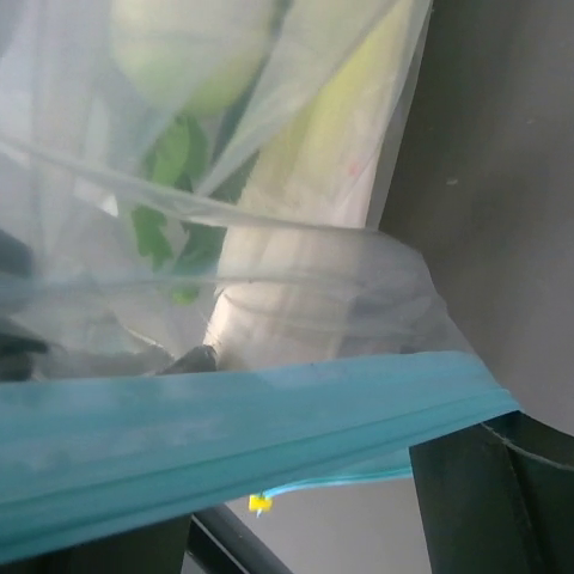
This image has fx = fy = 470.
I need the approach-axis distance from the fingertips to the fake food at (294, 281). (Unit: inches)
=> 1.9
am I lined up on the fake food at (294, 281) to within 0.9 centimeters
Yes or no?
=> No
